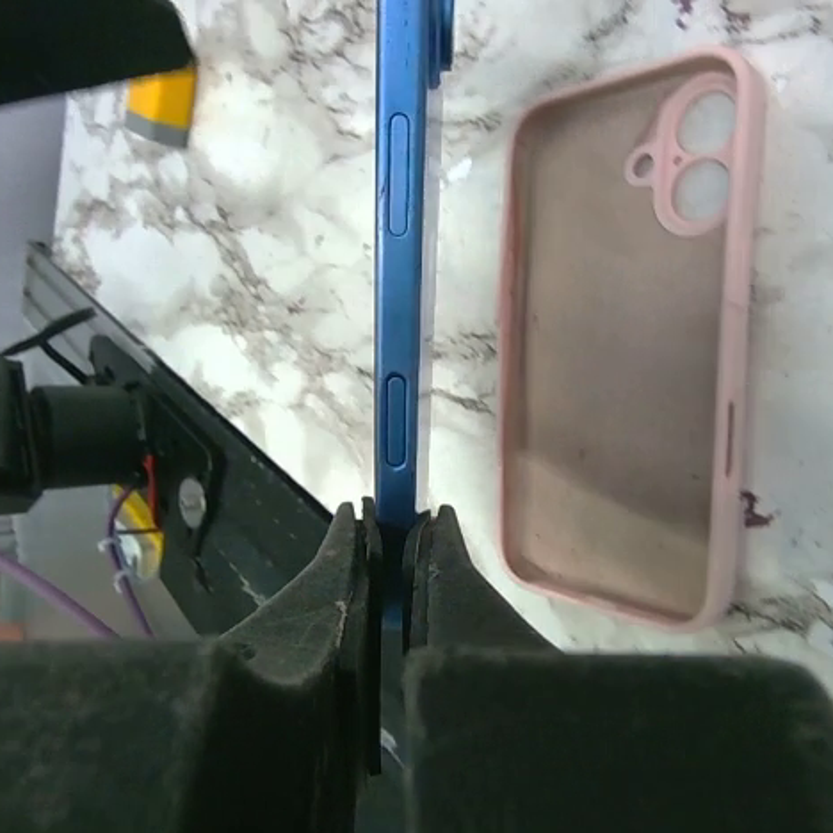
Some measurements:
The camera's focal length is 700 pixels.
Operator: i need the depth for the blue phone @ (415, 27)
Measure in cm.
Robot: 10.0 centimetres
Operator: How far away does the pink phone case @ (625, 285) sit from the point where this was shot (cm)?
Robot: 20.3 centimetres
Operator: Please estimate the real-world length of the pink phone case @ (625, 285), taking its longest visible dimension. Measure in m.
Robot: 0.156 metres
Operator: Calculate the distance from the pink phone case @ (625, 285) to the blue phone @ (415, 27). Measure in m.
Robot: 0.120 metres
